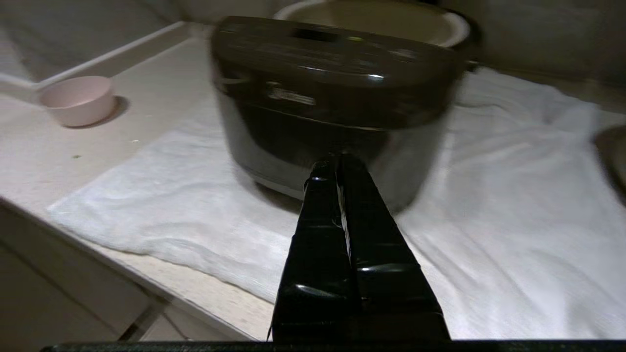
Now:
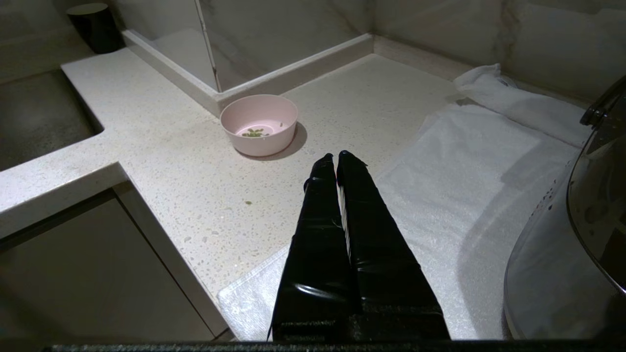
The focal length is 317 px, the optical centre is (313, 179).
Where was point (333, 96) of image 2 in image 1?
[154, 73]
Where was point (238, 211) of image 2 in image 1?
[68, 164]
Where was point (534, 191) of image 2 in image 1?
hidden
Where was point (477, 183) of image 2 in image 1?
hidden
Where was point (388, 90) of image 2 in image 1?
[201, 61]
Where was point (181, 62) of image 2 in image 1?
out of view
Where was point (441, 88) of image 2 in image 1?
hidden
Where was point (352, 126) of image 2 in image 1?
[168, 90]
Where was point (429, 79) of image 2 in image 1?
hidden
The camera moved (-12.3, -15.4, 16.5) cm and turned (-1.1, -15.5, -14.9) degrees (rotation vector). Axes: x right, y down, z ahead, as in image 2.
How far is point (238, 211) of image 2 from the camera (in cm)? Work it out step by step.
Match in image 1: (68, 164)
Lens distortion: small
Without the rotation = (68, 164) rotated by (1.1, 15.5, 14.9) degrees = (193, 117)
Disparity in y = 117 − 211 = -94 px
Pixels from centre = 117 − 179 = -62 px
Depth = (focal length × move down − pixels from centre × move ahead) / disparity = (317 × (-15.4) − (-62) × 16.5) / (-94) = (-4881.8 − (-1023)) / (-94) = -3858.8 / (-94) = 41.1 cm
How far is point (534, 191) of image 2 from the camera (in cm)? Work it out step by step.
Match in image 1: hidden, so can't triangulate
Depth ≈ 39.5 cm
